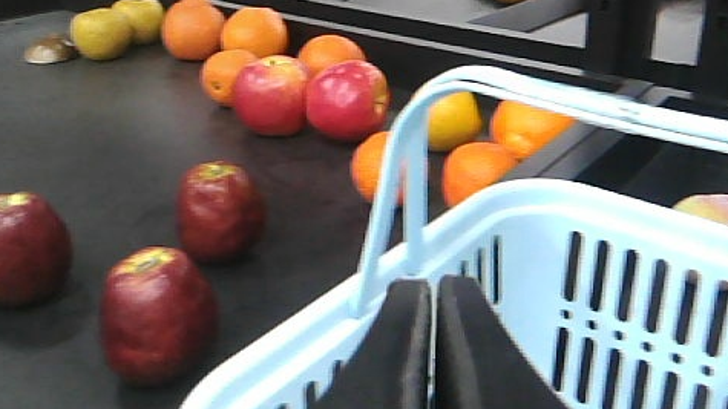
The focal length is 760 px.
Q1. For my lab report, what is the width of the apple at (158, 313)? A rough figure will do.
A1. 7 cm

